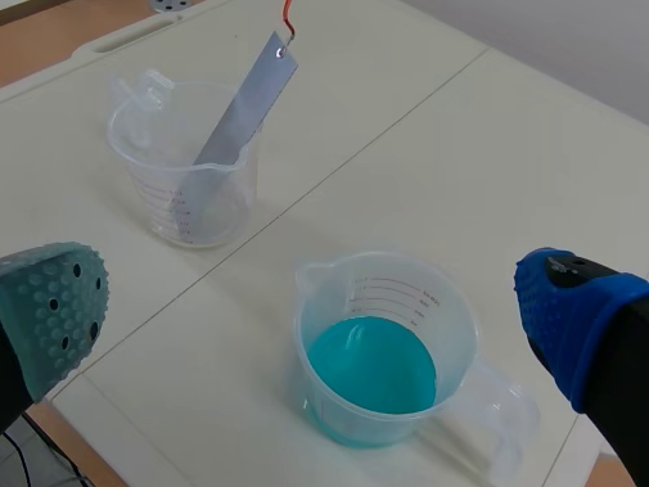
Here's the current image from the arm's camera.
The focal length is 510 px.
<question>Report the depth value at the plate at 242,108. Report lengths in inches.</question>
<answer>~12.9 in</answer>
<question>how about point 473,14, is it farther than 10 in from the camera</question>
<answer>Yes</answer>
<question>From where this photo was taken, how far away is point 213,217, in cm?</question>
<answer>~34.5 cm</answer>
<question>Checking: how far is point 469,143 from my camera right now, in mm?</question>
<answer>~471 mm</answer>
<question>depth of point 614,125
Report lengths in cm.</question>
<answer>~50.7 cm</answer>
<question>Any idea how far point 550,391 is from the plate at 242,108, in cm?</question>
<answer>~27.5 cm</answer>
